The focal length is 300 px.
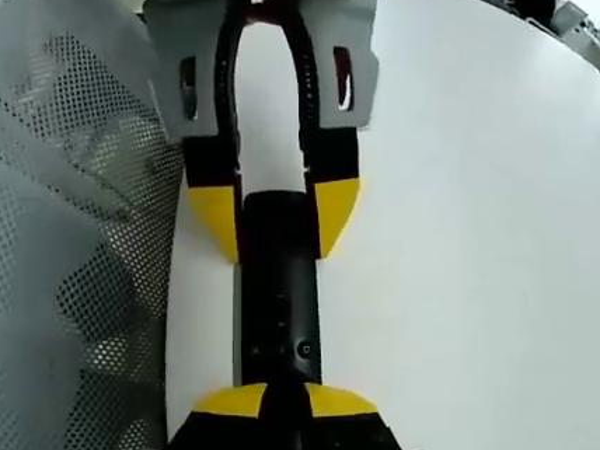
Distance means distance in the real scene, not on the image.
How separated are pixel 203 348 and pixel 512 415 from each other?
7.70 inches

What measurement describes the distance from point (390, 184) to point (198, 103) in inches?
5.14

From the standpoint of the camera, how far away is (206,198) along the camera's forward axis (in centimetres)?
13.0

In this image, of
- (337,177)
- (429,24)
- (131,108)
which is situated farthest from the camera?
(429,24)

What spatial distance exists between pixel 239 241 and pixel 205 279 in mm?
31

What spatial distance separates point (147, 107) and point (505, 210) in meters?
0.284

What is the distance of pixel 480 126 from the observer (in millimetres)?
226

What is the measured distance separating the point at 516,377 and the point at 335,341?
12.7 cm

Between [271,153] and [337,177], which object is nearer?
[337,177]

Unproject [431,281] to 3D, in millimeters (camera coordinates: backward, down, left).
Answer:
(-160, 32, -78)

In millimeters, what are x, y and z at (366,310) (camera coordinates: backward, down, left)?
(-152, 45, -36)

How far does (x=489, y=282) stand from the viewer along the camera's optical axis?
160mm

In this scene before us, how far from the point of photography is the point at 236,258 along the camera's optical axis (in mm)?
154

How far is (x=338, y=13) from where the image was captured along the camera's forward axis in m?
0.094

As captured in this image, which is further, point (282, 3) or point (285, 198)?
point (285, 198)

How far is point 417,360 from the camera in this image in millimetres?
139

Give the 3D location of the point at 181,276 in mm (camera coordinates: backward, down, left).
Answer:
(-155, 29, 67)

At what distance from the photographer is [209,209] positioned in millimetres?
133

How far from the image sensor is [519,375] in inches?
5.22

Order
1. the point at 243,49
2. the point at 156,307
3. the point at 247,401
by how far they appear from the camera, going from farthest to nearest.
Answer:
the point at 243,49 > the point at 156,307 > the point at 247,401

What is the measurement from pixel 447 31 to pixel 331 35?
1.217 ft

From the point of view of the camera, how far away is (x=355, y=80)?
112 mm

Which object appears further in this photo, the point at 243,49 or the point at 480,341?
the point at 243,49
